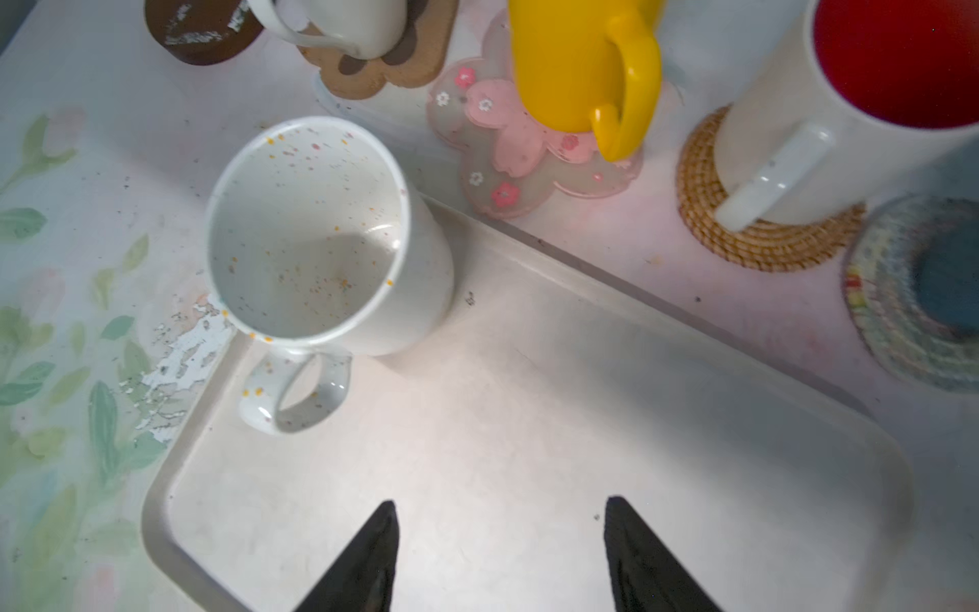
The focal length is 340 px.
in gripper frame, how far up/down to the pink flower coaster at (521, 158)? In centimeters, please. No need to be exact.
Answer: up: 7 cm
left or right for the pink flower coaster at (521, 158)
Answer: right
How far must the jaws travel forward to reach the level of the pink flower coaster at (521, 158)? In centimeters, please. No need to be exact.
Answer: 19 cm
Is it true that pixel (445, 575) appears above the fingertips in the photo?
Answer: no
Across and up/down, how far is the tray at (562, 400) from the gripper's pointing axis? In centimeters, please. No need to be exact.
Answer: right: 4 cm, then down: 5 cm
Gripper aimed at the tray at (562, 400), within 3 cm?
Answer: no
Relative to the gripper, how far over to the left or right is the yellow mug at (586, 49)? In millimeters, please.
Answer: right: 41 mm
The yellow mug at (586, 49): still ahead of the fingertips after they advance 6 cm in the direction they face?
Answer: yes
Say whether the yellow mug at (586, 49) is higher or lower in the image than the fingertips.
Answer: higher
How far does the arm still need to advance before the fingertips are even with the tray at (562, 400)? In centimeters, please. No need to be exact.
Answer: 10 cm
